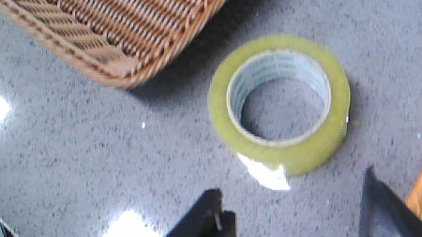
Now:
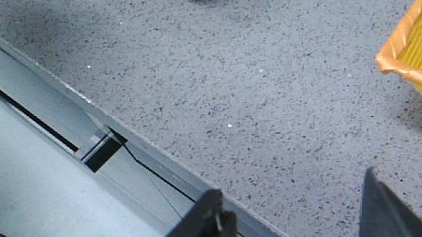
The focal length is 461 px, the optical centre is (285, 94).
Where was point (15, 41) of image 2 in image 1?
out of view
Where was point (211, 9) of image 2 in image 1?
[167, 120]
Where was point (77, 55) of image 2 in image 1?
[11, 176]
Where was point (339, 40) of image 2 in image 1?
[314, 183]
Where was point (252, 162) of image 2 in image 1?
out of view
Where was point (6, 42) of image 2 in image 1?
out of view
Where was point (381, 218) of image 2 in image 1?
on the gripper
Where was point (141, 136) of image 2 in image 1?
out of view
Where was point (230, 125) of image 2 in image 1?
out of view
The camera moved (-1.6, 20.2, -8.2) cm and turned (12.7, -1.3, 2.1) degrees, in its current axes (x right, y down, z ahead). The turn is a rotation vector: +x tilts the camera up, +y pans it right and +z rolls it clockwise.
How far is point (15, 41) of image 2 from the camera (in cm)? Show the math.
Same point in image 1: out of view, so can't triangulate
Depth by eye ≈ 47.9 cm
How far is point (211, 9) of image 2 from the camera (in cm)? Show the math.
Same point in image 1: (167, 120)
Lens distortion: small
Corrected for the turn = (167, 120) rotated by (-12.7, 1.3, -2.1) degrees = (177, 229)
Shift in y = 229 − 9 = 220 px
Pixels from centre = 229 − 94 = 135 px
Depth = (focal length × move down − pixels from centre × move ahead) ÷ shift = (461 × 20.2 − 135 × (-8.2)) ÷ 220 = (9312.2 − (-1107)) ÷ 220 = 10419.2 ÷ 220 = 47.4 cm
